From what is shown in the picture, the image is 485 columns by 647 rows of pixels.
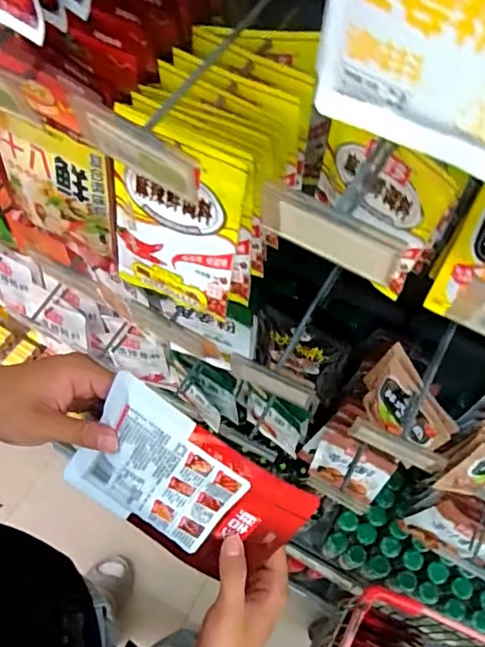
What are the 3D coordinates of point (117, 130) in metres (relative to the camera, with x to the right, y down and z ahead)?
(-0.086, -0.122, 0.385)

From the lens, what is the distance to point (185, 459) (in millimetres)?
364

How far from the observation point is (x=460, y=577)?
92.8 cm

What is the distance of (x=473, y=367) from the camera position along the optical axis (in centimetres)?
98.9

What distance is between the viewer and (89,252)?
23.86 inches

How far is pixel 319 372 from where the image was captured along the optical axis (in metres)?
0.70

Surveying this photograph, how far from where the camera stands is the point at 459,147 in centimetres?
30.0

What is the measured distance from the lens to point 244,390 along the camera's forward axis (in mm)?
986

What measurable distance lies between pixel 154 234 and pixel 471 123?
0.28 meters

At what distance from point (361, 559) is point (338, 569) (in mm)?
95

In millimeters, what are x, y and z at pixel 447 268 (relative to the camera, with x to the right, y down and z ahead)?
(190, -41, 494)

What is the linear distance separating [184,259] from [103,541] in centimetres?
117.0

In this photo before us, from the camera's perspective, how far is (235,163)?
1.379 ft

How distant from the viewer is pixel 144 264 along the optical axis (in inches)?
20.20

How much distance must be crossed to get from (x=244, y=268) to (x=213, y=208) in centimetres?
7.4

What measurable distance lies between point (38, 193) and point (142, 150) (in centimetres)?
23.6

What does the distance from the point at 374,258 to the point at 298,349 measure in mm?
351

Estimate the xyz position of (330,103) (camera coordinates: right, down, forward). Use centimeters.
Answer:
(5.2, -12.1, 33.2)
